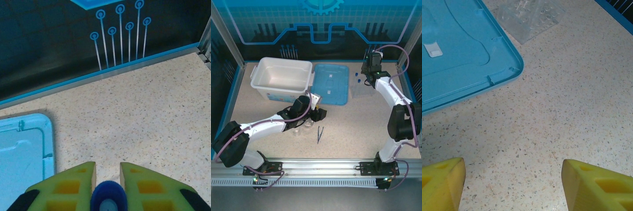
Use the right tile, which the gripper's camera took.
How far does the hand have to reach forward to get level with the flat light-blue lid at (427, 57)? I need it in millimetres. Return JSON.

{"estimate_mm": 185}

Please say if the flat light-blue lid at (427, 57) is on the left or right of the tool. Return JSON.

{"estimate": "left"}

